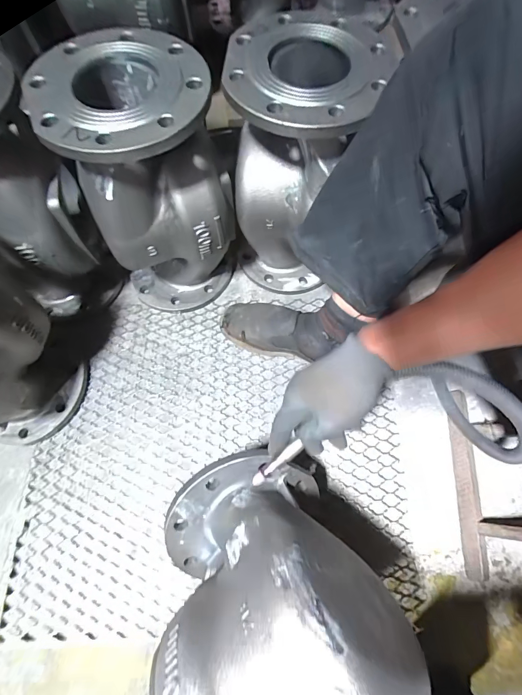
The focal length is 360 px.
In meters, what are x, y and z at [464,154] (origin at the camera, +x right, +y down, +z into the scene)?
(0.180, -0.171, 0.317)

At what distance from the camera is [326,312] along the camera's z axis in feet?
1.87

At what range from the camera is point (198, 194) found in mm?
490

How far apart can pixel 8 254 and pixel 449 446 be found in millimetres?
767

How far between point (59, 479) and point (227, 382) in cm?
31.9

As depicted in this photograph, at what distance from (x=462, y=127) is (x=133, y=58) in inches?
14.63

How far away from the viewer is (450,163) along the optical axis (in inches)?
12.83

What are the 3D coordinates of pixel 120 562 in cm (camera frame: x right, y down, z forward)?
(-21.4, 32.9, 54.6)

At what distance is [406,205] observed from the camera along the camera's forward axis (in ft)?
1.29

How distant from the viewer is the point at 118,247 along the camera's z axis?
1.743ft

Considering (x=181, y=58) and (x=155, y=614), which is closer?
(x=181, y=58)

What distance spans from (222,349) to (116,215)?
301mm

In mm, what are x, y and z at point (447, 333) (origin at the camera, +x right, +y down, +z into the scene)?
(166, -13, 318)

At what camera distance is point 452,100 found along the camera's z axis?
1.004 feet

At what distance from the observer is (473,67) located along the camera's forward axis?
0.28 m

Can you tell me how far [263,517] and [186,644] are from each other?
4.87 inches

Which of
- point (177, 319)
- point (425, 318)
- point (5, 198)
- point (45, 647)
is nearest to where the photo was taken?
point (425, 318)

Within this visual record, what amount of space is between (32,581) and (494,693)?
2.232ft

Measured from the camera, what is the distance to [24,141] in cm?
44.5

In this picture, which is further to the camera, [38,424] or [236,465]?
[38,424]

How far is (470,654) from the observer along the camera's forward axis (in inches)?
20.15

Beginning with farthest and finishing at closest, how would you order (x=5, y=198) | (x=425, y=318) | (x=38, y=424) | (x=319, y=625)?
(x=38, y=424)
(x=5, y=198)
(x=425, y=318)
(x=319, y=625)

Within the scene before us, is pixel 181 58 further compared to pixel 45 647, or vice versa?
pixel 45 647
